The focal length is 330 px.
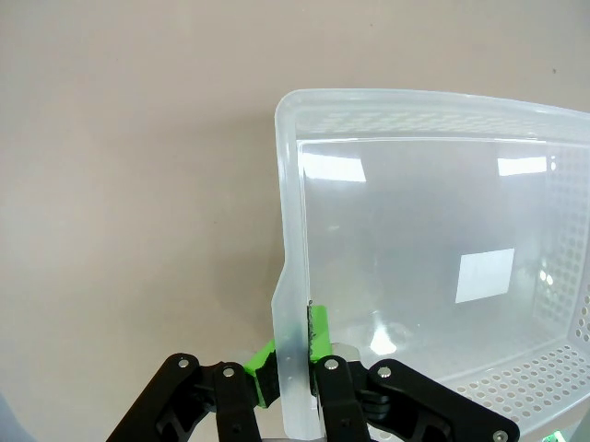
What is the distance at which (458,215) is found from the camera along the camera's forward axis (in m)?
0.201

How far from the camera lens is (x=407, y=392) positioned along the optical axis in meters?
0.087

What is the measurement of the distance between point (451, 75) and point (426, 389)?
0.647 feet

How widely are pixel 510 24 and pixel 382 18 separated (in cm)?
10.5

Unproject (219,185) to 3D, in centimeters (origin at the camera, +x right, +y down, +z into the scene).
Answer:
(-5.1, -2.7, 22.1)

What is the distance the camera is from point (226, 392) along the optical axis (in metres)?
0.093

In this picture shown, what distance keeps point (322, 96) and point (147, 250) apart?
0.601ft

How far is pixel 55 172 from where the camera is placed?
8.79 inches

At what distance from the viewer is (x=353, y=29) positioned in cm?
19.1

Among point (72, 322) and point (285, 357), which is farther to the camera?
point (72, 322)

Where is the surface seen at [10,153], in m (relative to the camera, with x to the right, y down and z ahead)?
(-0.260, -0.067, 0.221)

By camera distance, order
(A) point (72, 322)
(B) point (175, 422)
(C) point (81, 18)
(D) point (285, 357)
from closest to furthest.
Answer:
(B) point (175, 422) < (D) point (285, 357) < (C) point (81, 18) < (A) point (72, 322)

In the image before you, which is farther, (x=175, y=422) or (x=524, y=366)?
(x=524, y=366)

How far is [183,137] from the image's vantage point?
0.701 ft

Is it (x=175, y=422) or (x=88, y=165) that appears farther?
(x=88, y=165)

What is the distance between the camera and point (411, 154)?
0.633ft

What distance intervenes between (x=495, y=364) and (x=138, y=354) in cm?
30.2

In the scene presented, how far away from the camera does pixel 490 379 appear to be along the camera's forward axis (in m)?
0.208

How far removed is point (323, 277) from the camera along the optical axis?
0.206 meters

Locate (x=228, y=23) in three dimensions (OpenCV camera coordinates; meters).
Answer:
(-0.045, -0.136, 0.194)

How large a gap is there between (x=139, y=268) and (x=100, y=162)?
0.087 meters

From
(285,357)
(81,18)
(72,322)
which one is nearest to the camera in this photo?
(285,357)

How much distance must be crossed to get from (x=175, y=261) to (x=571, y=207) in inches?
12.31
